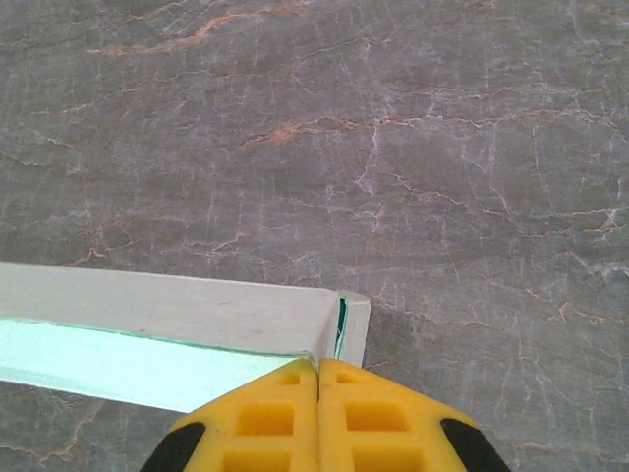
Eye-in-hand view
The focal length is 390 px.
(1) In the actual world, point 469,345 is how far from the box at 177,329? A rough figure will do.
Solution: 15 centimeters
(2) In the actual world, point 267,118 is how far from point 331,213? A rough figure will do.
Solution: 8 centimeters
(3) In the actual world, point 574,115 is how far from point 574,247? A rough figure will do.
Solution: 8 centimeters
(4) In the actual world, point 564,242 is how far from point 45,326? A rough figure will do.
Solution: 24 centimeters
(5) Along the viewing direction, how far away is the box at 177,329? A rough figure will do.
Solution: 11 centimeters
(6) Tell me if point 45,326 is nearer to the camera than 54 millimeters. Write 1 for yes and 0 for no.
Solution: 0
